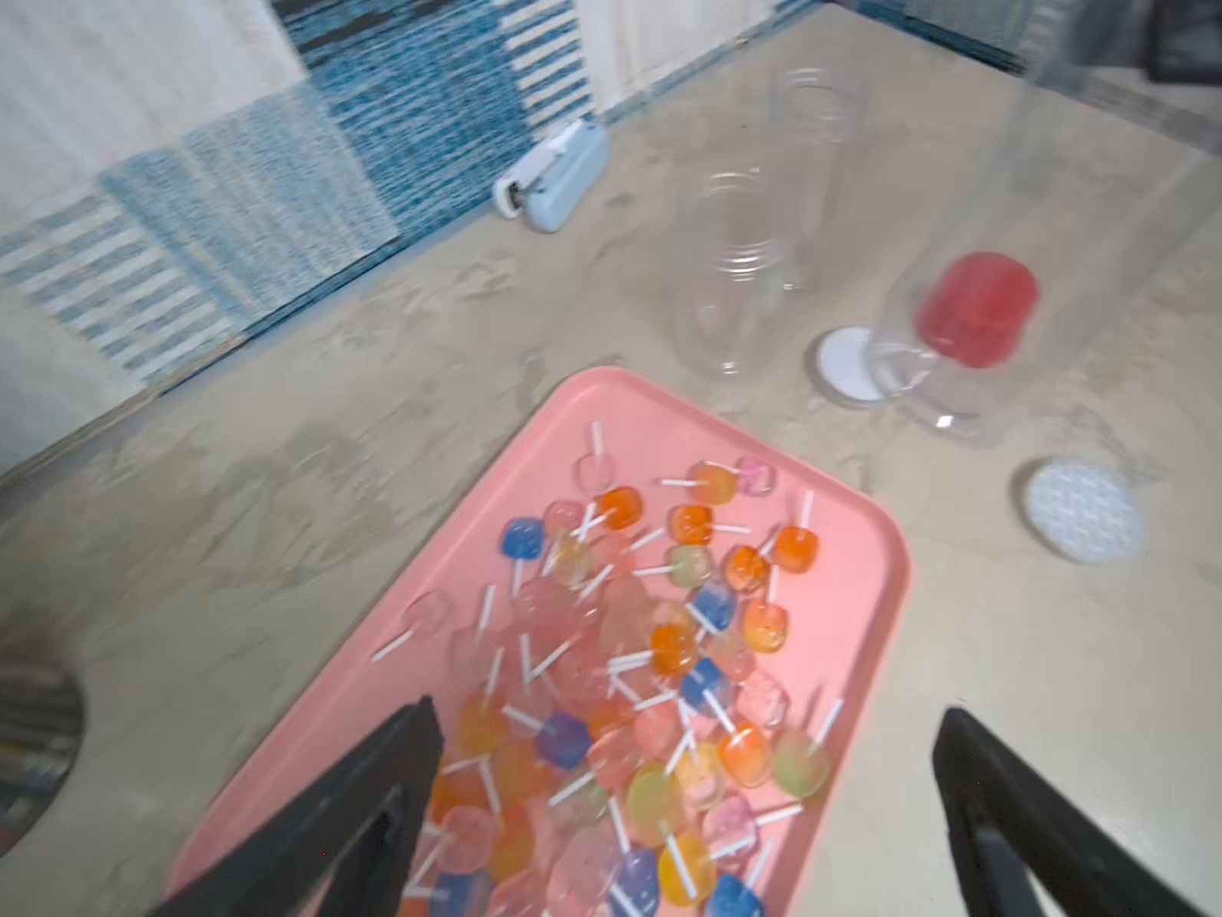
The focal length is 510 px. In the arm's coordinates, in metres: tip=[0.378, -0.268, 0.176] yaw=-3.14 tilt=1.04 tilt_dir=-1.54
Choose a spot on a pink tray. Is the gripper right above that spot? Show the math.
Pink tray: at (845, 603)
Going straight down, the gripper lands at: (702, 768)
Error right in the image ≈ 0.071 m
Error up in the image ≈ 0.066 m
Image right, in the arm's axes = (cos(yaw), sin(yaw)) = (cos(-3.14), sin(-3.14)) = (-1.000, -0.002)
Image up, in the arm's axes = (-sin(yaw), cos(yaw)) = (0.002, -1.000)
Move = error right × image right + error up × image up = 0.071 × (-1.000, -0.002) + 0.066 × (0.002, -1.000) = (-0.071, -0.066) m
Goal = tip + move = (0.378, -0.268) + (-0.071, -0.066) = (0.307, -0.334) m
Length of the move = √((-0.071)² + (-0.066)²) = 0.097 m
Lined up (within 0.02 m)? 0.097 ≥ 0.02, so no
